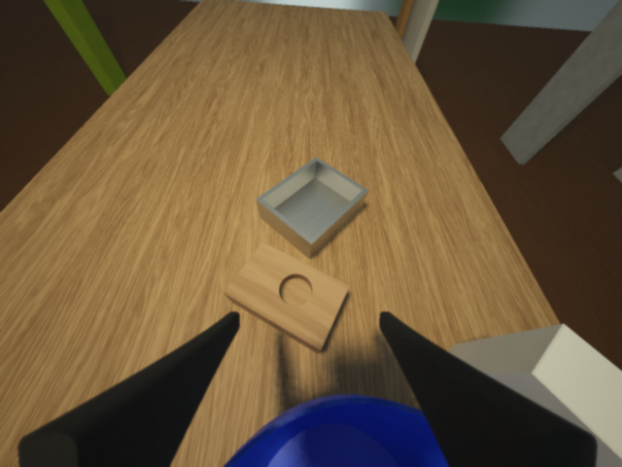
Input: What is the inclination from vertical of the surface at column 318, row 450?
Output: 90°
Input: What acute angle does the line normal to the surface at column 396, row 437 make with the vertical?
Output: 68°
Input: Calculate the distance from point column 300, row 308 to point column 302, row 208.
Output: 14.2 centimetres
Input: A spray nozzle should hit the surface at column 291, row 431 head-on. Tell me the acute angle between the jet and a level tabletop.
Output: 26°
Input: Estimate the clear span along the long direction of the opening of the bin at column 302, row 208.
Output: 9.8 centimetres
